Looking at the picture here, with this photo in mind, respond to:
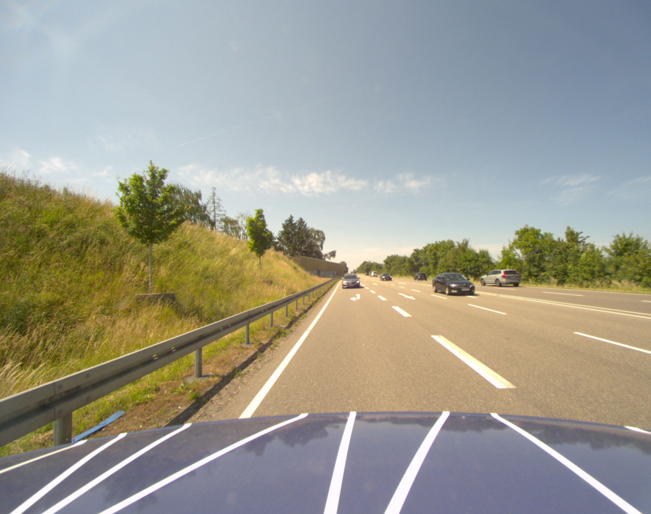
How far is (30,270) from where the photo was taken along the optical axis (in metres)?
9.06

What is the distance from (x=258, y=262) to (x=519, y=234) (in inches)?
1209

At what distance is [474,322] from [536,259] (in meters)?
27.2

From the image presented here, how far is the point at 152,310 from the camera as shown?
10.5 metres

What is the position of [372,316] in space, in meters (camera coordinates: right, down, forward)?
(1.87, 2.29, 10.22)

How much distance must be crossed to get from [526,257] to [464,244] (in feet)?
59.1

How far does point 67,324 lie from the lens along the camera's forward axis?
27.1ft

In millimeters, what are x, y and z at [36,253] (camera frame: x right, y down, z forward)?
(-9010, -55, 9736)

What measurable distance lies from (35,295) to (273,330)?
6.02m

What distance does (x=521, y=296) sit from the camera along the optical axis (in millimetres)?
15280

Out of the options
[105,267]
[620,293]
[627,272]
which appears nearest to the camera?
[105,267]

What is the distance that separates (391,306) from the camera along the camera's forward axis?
12897mm

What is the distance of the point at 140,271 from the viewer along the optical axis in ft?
37.7

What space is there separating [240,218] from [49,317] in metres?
62.0

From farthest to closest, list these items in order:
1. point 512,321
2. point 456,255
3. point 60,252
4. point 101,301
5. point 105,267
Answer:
point 456,255, point 105,267, point 60,252, point 101,301, point 512,321

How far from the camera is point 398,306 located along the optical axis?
12876 mm

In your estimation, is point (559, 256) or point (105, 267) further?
point (559, 256)

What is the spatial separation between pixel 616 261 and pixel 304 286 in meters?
28.3

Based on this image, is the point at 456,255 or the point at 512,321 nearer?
the point at 512,321

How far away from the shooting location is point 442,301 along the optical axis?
1437cm

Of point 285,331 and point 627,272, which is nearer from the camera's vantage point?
point 285,331

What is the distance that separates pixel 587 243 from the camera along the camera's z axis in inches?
973

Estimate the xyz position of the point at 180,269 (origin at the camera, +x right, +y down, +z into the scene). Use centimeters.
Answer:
(-687, 68, 1406)
